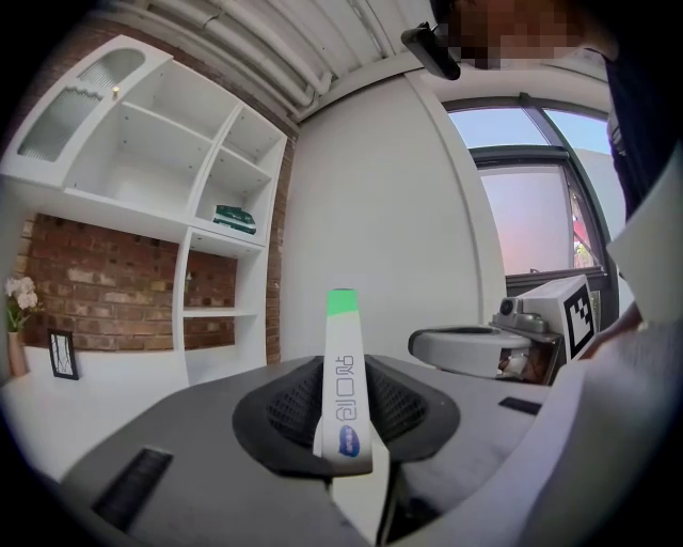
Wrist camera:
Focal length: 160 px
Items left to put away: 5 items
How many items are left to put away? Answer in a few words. 5 items
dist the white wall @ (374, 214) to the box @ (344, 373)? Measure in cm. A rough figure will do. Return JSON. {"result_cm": 78}
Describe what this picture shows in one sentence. A fisheye view of a room with white shelves against a brick wall, a window on the right, and a white, green-tipped gripper piece in the foreground, with a person partly in view at the right.
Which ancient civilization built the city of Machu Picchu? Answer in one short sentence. The Inca built Machu Picchu.
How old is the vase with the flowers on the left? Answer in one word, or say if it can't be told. Unknown
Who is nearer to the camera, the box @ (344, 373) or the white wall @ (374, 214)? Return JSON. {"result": "box"}
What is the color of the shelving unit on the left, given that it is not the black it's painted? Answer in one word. White
